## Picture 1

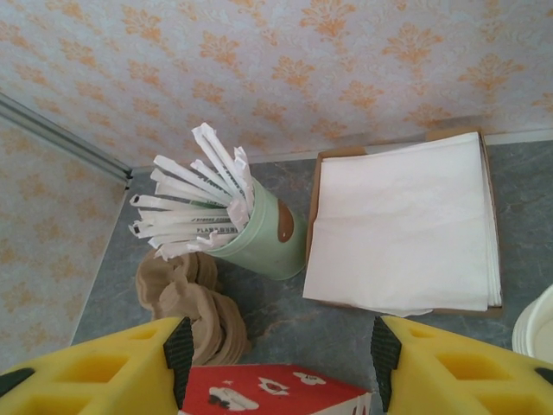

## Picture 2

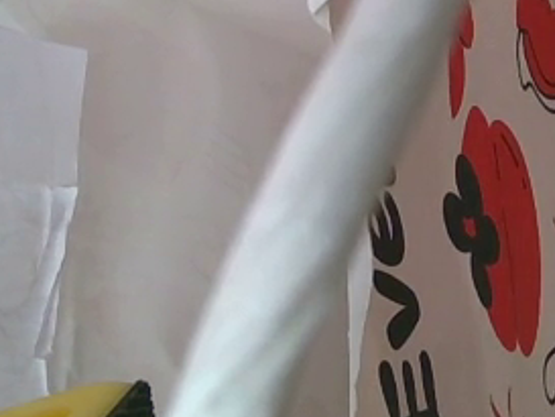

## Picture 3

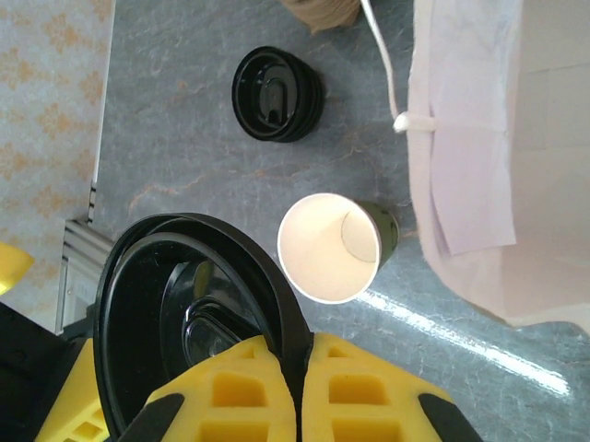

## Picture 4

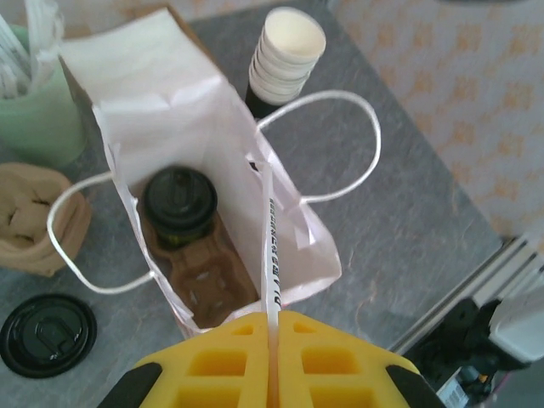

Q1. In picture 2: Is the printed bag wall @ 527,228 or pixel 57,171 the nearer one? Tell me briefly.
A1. Closer: the printed bag wall @ 527,228

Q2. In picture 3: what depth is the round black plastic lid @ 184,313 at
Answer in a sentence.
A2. It's 5.4 inches away.

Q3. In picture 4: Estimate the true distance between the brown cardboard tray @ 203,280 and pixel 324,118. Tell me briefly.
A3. Just about 15.6 inches.

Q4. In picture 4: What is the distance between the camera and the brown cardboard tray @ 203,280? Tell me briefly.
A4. Maybe 18.5 inches.

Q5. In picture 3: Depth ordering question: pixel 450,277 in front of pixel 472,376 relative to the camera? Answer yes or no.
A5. Yes.

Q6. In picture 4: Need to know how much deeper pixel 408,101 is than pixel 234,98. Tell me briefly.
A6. Estimated 18.9 inches.

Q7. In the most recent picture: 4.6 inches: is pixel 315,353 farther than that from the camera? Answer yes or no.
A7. No.

